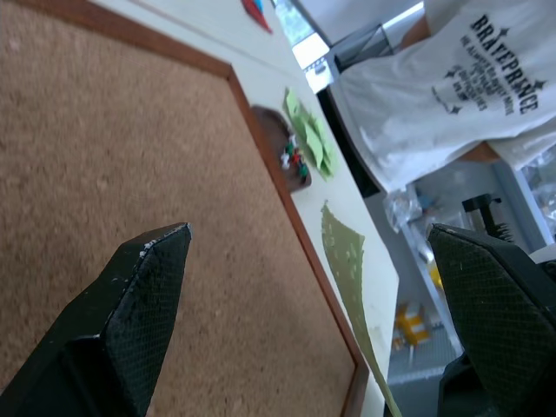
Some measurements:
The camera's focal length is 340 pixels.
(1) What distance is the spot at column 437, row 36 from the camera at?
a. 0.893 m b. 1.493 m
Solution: a. 0.893 m
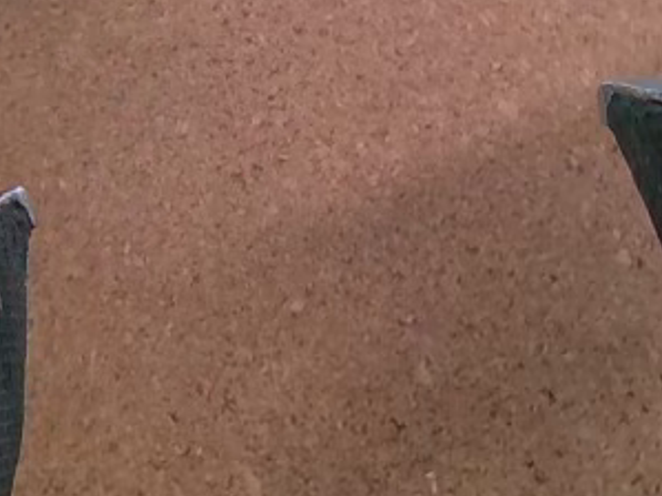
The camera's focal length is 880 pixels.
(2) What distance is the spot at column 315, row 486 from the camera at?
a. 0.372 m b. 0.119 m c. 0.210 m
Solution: c. 0.210 m
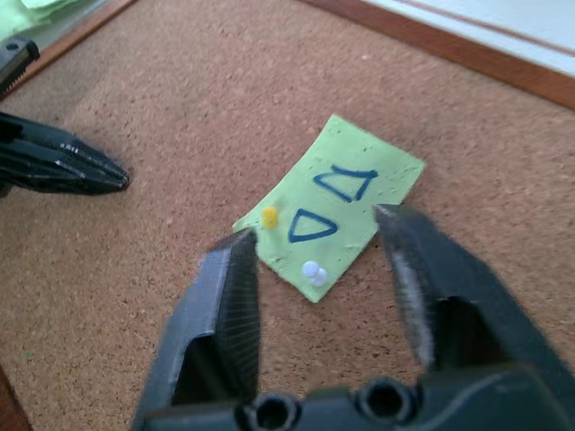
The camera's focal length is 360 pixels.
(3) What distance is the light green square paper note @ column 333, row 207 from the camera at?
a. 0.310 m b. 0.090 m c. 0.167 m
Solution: c. 0.167 m
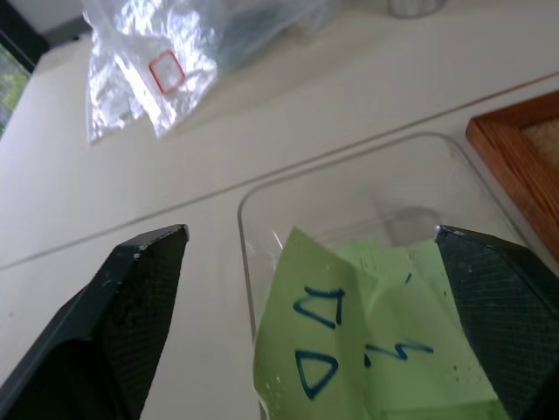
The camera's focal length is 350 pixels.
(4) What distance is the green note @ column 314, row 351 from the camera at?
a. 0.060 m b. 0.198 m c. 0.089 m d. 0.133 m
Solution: d. 0.133 m
